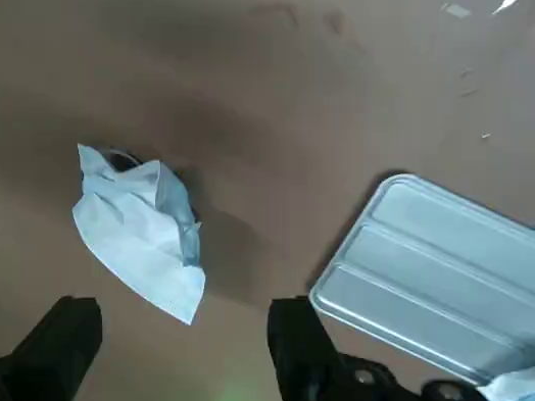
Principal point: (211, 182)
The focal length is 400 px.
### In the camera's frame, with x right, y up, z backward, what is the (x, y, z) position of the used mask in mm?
(-59, -40, -338)

